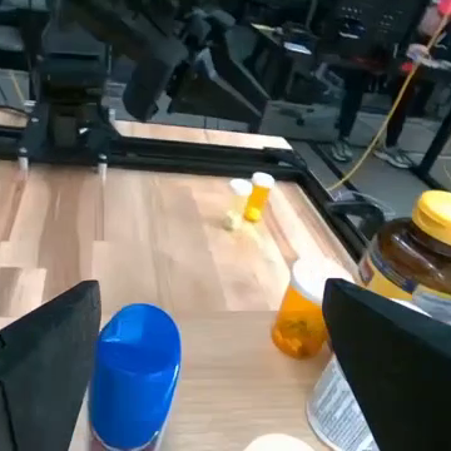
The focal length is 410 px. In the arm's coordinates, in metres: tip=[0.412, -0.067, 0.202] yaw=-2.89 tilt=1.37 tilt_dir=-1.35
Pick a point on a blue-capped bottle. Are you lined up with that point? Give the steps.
Blue-capped bottle: at (137, 367)
Going straight down, the gripper lands: below the image
Gap right in the image ~ -0.017 m
Gap up in the image ~ 0.032 m
Image right, in the arm's axes = (cos(yaw), sin(yaw)) = (cos(-2.89), sin(-2.89)) = (-0.969, -0.249)
Image up, in the arm's axes = (-sin(yaw), cos(yaw)) = (0.249, -0.969)
Move = gap right * image right + gap up * image up = -0.017 * (-0.969, -0.249) + 0.032 * (0.249, -0.969) = (0.024, -0.027) m
Target = tip + move = (0.412, -0.067) + (0.024, -0.027) = (0.436, -0.094) m
Length of the move = sqrt(0.024**2 + (-0.027)**2) = 0.036 m
Lined up (within 0.02 m)? 0.036 >= 0.02, so no
